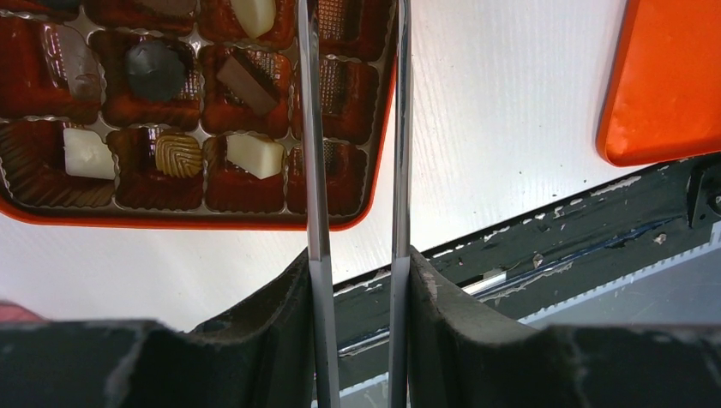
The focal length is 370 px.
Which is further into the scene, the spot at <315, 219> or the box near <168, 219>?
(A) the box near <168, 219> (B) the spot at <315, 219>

(A) the box near <168, 219>

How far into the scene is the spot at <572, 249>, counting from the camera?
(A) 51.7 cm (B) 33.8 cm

(B) 33.8 cm

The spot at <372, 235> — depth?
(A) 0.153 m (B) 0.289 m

(B) 0.289 m

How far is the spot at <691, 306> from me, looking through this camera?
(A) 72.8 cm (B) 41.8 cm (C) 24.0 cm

(B) 41.8 cm

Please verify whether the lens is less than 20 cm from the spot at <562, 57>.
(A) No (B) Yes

(A) No

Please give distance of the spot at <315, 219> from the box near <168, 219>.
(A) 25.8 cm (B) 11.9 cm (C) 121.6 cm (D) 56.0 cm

(B) 11.9 cm

